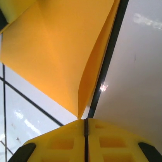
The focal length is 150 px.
Laterally, the sheet seen at (60, 42) lies away from the gripper tips by 1.6 cm to the left.
In the wrist camera image, the vertical offset of the sheet seen at (60, 42) from the gripper's pointing line is 4.6 cm up.
